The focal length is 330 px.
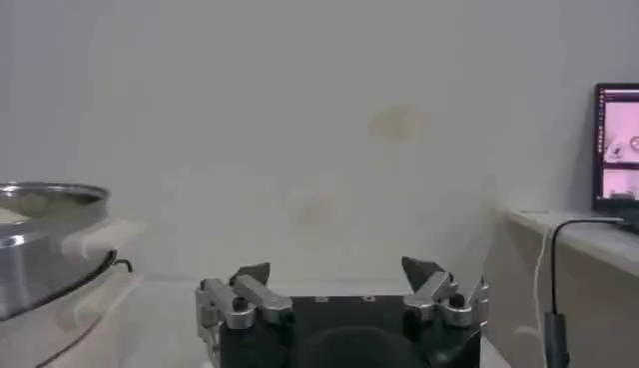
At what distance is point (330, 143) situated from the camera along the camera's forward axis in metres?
0.622

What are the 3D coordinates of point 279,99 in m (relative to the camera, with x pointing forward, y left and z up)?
(0.608, 0.080, 0.166)

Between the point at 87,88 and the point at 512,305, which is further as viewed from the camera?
the point at 512,305

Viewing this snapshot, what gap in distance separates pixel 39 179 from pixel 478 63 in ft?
2.809

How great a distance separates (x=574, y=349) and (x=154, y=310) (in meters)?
0.830

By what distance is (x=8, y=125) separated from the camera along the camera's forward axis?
1.936 feet

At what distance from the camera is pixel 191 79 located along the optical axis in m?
0.599

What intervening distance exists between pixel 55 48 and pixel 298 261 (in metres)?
0.593

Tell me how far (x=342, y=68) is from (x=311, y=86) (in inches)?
2.65

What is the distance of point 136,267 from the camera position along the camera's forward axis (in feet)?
2.142

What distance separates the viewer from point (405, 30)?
23.21 inches

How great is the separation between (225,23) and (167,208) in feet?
1.196

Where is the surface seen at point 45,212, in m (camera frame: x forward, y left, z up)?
(0.430, 0.370, -0.032)

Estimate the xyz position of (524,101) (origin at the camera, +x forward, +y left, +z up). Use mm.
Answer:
(612, -385, 165)

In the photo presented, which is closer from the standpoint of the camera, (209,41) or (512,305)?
(209,41)

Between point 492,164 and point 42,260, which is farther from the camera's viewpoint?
point 492,164

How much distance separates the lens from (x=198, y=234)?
64.8cm

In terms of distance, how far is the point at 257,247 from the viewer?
0.654m

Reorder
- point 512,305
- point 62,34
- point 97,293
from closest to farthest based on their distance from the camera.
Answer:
point 97,293
point 62,34
point 512,305

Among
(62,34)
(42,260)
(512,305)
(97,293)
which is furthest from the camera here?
(512,305)

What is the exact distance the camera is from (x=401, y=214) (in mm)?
646

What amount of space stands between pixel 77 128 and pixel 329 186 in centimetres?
48.5

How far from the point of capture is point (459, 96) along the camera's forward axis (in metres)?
0.610
